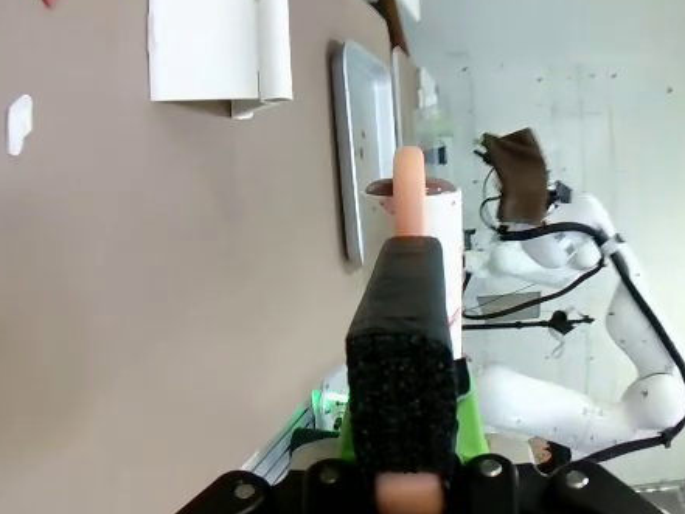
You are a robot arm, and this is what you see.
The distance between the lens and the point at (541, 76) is 382.2cm.
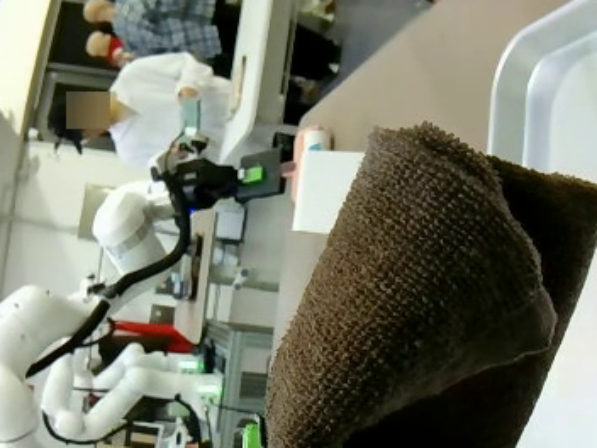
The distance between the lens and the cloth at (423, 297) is 11.3cm.
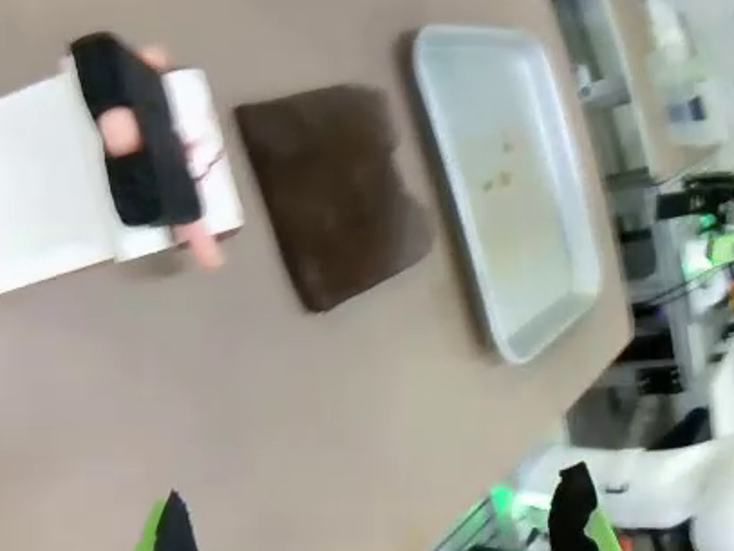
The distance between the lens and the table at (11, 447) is 32.1cm.
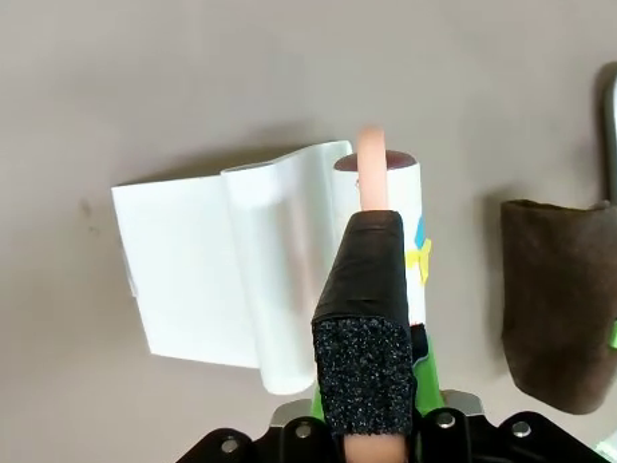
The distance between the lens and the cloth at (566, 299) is 31.1cm.
